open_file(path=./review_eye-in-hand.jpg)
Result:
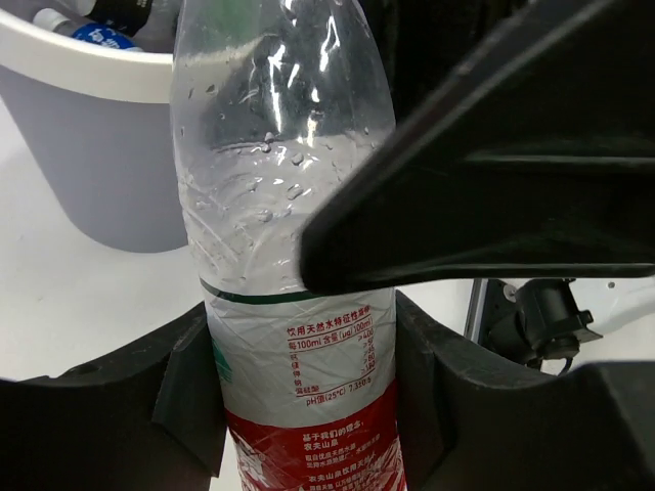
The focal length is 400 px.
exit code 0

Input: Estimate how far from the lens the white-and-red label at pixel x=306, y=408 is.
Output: 10.0 cm
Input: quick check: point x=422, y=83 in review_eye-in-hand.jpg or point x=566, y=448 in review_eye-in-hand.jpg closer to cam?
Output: point x=566, y=448 in review_eye-in-hand.jpg
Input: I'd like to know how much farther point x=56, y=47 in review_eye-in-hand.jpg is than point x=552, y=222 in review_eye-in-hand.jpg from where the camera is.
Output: 13.4 cm
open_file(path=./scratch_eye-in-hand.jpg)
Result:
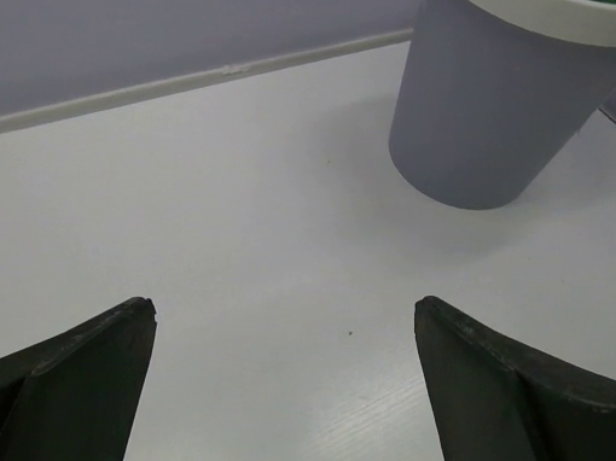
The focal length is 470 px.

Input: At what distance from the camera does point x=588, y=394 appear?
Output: 7.0 cm
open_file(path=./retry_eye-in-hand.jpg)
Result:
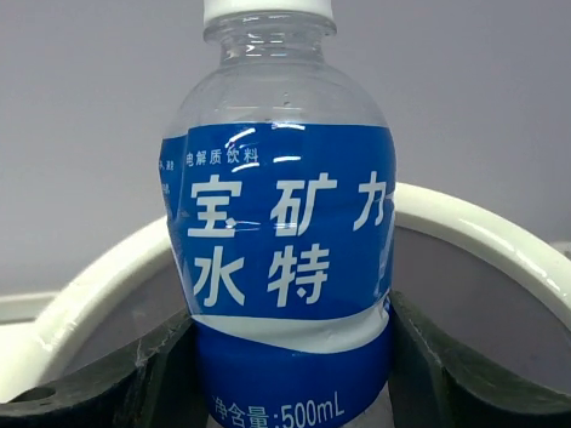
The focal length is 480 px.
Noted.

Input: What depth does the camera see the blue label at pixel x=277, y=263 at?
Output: 9.1 cm
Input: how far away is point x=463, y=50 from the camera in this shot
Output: 36.4 cm
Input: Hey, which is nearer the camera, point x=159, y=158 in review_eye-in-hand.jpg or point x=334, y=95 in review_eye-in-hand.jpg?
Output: point x=334, y=95 in review_eye-in-hand.jpg
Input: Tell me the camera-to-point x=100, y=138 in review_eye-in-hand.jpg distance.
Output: 28.4 cm
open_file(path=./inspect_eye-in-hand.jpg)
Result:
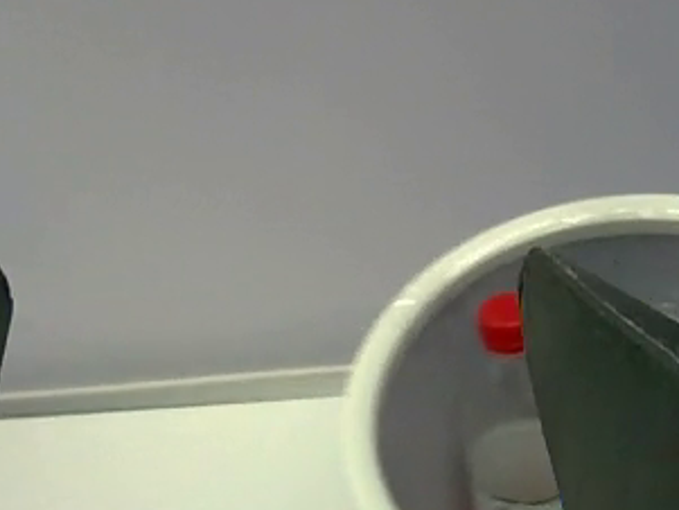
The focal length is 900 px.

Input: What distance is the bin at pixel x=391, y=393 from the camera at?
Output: 45.0 cm
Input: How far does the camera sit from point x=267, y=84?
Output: 66.4 cm
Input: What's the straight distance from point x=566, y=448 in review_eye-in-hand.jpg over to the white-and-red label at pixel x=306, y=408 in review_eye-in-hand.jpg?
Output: 6.9 cm
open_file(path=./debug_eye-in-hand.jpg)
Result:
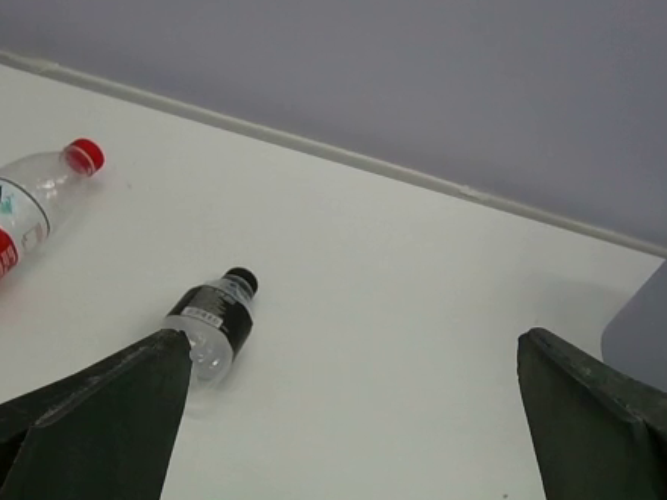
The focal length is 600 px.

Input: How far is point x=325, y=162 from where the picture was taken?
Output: 72.9 cm
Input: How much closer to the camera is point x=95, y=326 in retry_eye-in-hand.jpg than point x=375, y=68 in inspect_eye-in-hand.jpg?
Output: 42.8 cm
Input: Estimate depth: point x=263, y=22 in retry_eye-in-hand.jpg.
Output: 10.5 cm
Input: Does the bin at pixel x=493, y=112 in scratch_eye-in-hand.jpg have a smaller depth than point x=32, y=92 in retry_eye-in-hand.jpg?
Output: nope
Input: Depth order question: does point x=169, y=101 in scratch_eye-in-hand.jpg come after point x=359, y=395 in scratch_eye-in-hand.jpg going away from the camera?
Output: yep
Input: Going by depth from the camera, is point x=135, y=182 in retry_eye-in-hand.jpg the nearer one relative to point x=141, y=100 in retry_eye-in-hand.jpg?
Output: nope
